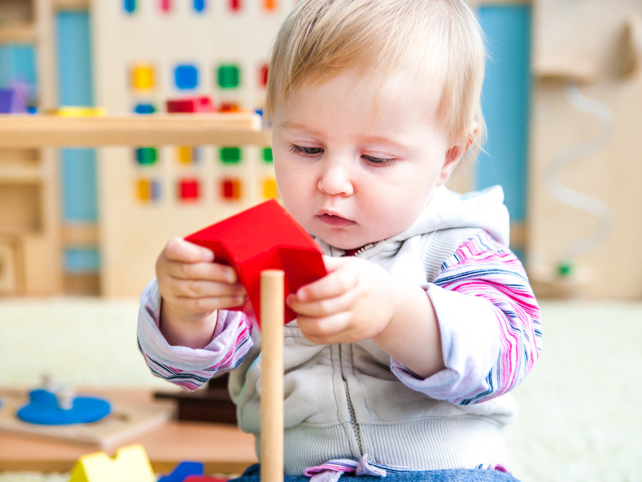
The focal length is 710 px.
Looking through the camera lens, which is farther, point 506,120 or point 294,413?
point 506,120

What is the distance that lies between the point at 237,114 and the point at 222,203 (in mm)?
1529

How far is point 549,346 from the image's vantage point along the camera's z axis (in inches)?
69.5

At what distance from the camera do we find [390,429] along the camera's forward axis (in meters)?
0.60

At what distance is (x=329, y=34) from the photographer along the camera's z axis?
0.55m

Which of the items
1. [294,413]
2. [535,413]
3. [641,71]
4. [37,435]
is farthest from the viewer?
[641,71]

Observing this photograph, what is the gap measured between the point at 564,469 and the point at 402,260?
63 centimetres

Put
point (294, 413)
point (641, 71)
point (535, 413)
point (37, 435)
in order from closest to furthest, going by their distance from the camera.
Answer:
point (294, 413), point (37, 435), point (535, 413), point (641, 71)

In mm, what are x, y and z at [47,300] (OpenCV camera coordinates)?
(-934, 204, 2421)

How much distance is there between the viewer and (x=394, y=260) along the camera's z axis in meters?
0.61

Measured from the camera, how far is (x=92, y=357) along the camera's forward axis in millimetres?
1675

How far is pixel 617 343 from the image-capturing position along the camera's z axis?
1.80 m

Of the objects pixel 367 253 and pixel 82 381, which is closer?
pixel 367 253

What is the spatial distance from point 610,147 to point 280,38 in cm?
203

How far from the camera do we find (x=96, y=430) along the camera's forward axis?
104cm

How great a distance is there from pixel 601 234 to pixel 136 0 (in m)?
1.77

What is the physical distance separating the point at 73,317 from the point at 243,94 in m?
0.94

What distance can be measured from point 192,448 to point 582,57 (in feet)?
6.31

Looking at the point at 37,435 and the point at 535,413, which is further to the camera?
the point at 535,413

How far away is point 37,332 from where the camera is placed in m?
1.94

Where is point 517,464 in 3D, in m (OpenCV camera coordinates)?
(0.30, 0.34, 1.08)

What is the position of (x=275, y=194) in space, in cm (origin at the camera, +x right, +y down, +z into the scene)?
(-16, -16, 247)

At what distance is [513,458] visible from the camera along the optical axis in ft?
3.61
